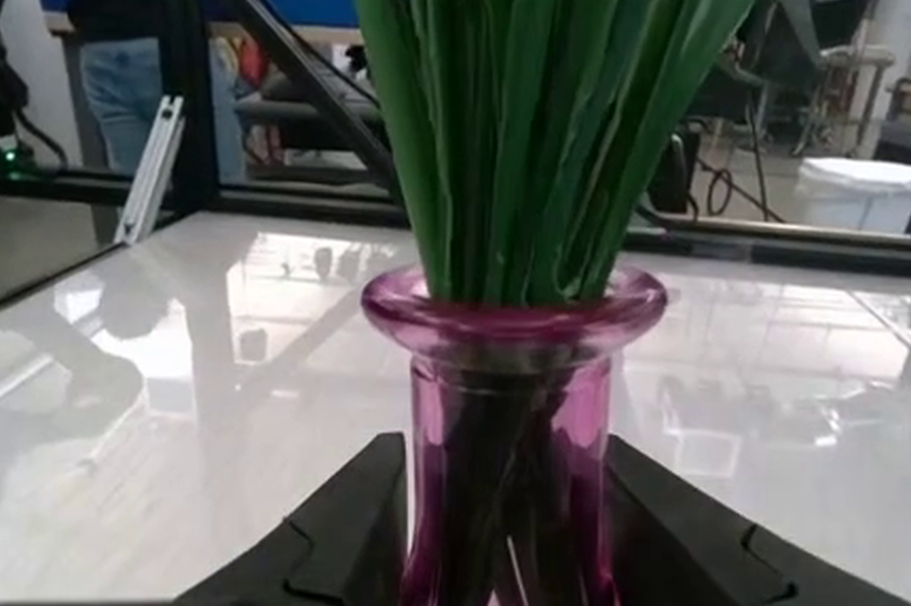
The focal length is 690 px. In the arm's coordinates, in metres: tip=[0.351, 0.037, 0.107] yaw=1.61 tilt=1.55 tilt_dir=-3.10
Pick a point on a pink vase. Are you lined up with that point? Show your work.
Pink vase: pixel (506, 495)
Spot straight below the gripper: below the image
Offset right in the image ≈ -0.002 m
Offset up in the image ≈ -0.024 m, ignoring height (the point only appears above the landing spot because of the viewpoint)
Image right, in the arm's axes = (cos(yaw), sin(yaw)) = (cos(1.61), sin(1.61)) = (-0.039, 0.999)
Image up, in the arm's axes = (-sin(yaw), cos(yaw)) = (-0.999, -0.039)
Move = offset right × image right + offset up × image up = -0.002 × (-0.039, 0.999) + (-0.024) × (-0.999, -0.039) = (0.024, -0.001) m
Target = tip + move = (0.351, 0.037) + (0.024, -0.001) = (0.375, 0.036) m
Length of the move = √(0.024² + (-0.001)²) = 0.024 m
Lined up (within 0.02 m)? 0.024 ≥ 0.02, so no
